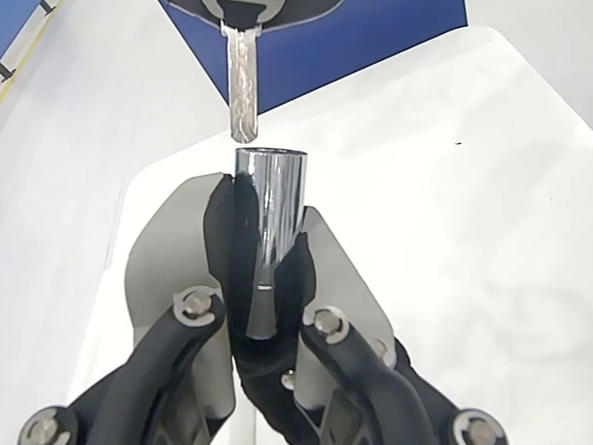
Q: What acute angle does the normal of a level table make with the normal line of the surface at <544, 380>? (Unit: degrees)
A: 0°
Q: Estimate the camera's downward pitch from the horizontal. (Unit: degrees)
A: 46°
